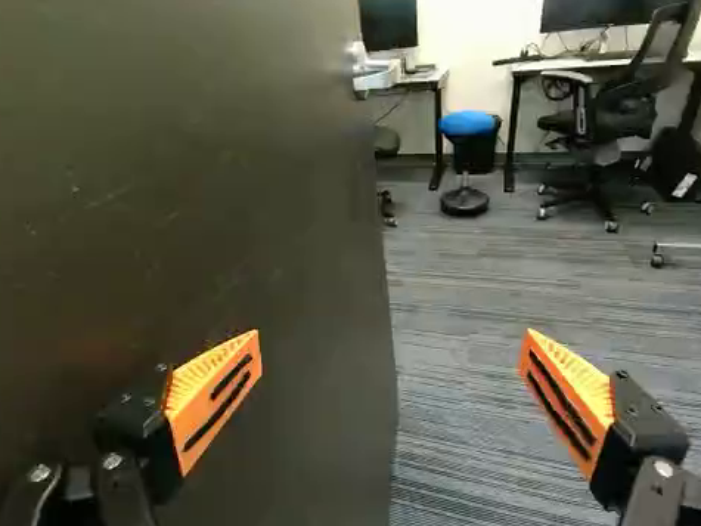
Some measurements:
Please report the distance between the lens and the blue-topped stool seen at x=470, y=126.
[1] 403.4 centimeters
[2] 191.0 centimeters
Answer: [2] 191.0 centimeters
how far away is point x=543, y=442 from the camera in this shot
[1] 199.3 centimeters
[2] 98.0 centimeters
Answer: [2] 98.0 centimeters
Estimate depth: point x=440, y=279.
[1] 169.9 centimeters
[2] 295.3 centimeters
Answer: [1] 169.9 centimeters
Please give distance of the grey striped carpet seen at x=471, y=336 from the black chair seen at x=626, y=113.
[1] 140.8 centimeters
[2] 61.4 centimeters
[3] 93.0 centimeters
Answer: [1] 140.8 centimeters
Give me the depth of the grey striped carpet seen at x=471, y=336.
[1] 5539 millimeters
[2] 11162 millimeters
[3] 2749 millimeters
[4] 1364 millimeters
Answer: [4] 1364 millimeters
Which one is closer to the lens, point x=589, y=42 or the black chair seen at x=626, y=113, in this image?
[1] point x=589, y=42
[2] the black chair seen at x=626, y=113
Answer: [2] the black chair seen at x=626, y=113
